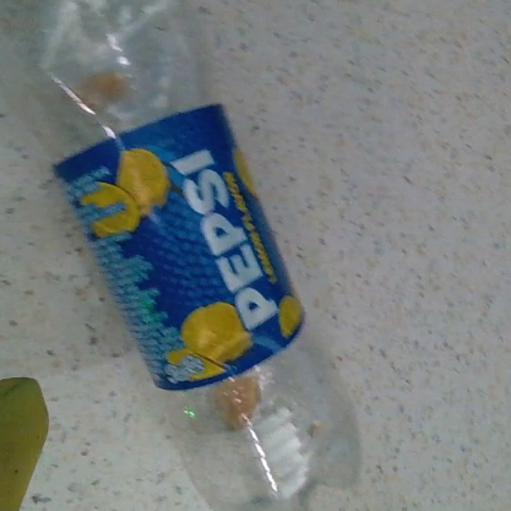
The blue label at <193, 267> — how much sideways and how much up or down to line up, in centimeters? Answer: 2.5 cm to the left and 0.0 cm up.
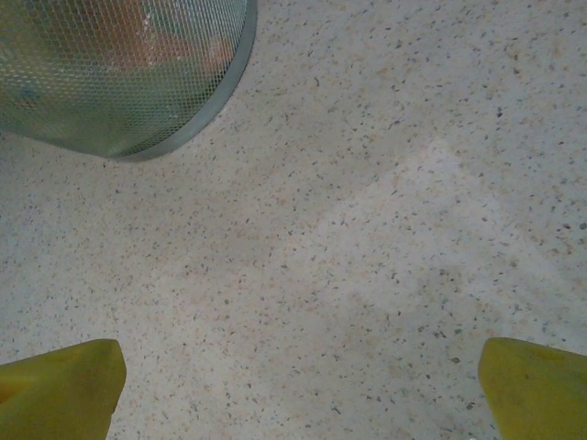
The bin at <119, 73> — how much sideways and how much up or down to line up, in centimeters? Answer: 10.7 cm to the left and 5.8 cm up.
